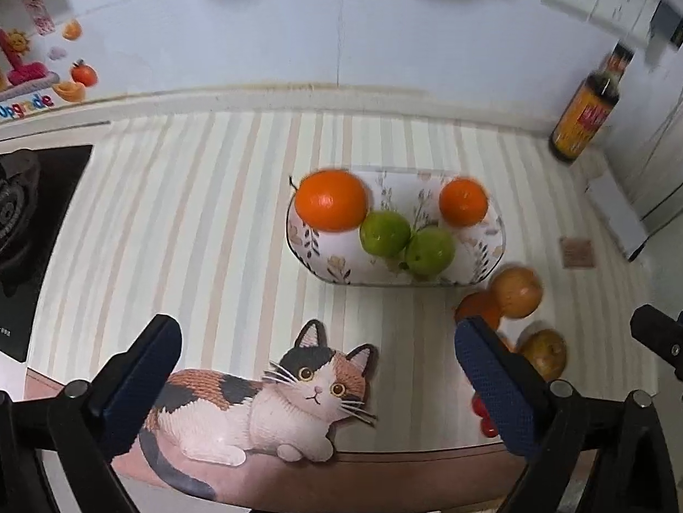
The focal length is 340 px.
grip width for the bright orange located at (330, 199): 3 inches
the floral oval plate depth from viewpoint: 16 inches
